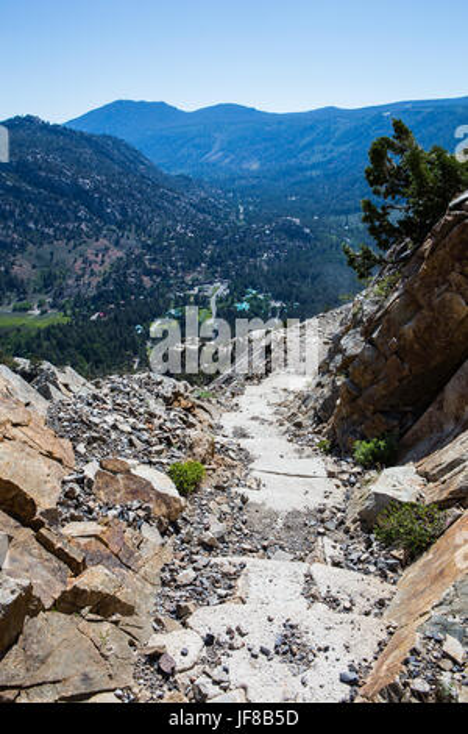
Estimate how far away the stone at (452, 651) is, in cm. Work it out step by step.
Endpoints: (443, 641), (464, 657)
True size ~ 31.6 cm
Size in pixels = sqrt((464 - 443)**2 + (657 - 641)**2) = 26 px
Focal length ~ 460 px
Distance = focal length * true size / size in pixels = 460 * 31.6 / 26 = 559.1 cm
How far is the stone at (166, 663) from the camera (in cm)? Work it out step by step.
Endpoints: (166, 652), (166, 676)
True size ~ 31.9 cm
Size in pixels = 676 - 652 = 24 px
Distance = focal length * true size / size in pixels = 460 * 31.9 / 24 = 611.4 cm
